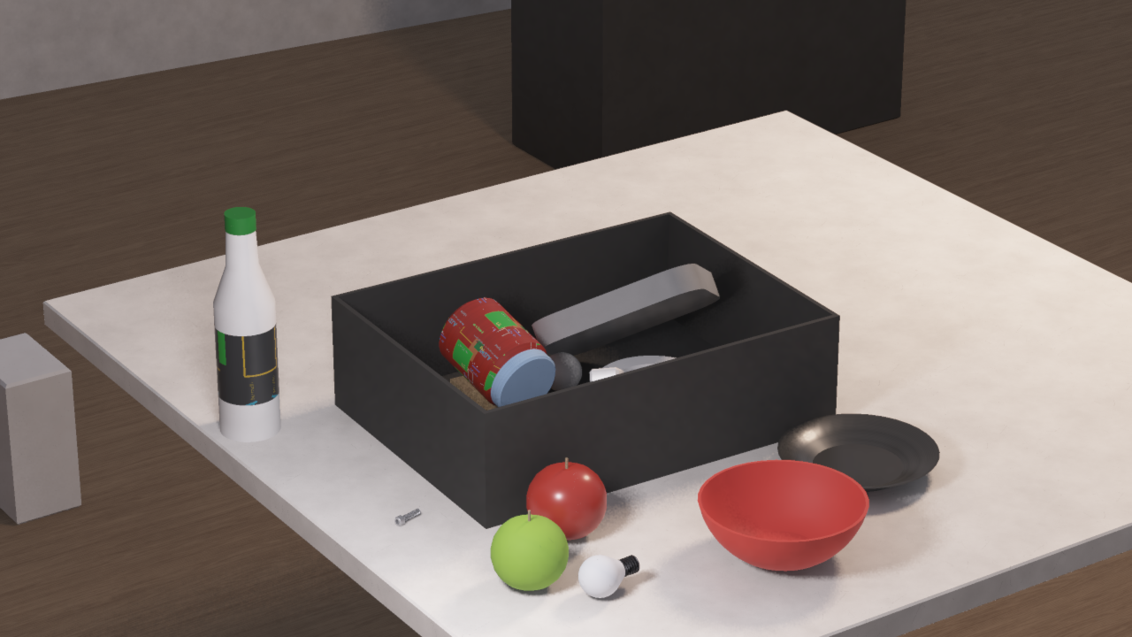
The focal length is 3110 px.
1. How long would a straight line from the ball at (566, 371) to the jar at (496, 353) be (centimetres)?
The Euclidean distance from the ball at (566, 371) to the jar at (496, 353) measures 13 cm.
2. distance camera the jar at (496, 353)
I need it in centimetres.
The jar at (496, 353) sits 300 cm from the camera.
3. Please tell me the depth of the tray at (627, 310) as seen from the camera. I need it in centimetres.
The picture puts the tray at (627, 310) at a depth of 304 cm.
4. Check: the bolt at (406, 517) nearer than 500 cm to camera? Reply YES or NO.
YES
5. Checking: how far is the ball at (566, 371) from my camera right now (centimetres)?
The distance between the lens and the ball at (566, 371) is 311 cm.
